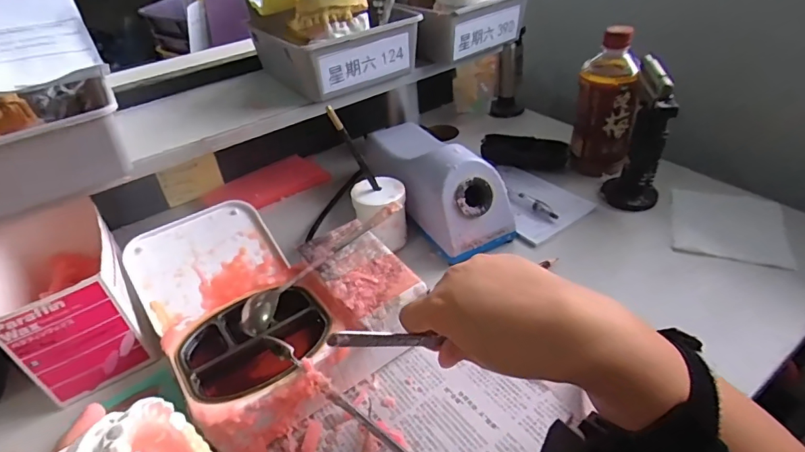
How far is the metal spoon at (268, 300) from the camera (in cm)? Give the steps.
Opposite edges: (244, 333), (392, 201)
Physical size across the line of sight ≈ 17.1 cm
Apparent size = √((392 − 244)² + (333 − 201)²) = 198 px
Focal length ≈ 460 px
Distance = focal length × physical size / apparent size = 460 × 17.1 / 198 = 39.7 cm
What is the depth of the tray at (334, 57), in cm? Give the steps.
Opposite edges: (251, 38), (416, 45)
Physical size across the line of sight ≈ 19.4 cm
Apparent size = √((416 − 251)² + (45 − 38)²) = 165 px
Distance = focal length × physical size / apparent size = 460 × 19.4 / 165 = 54.1 cm
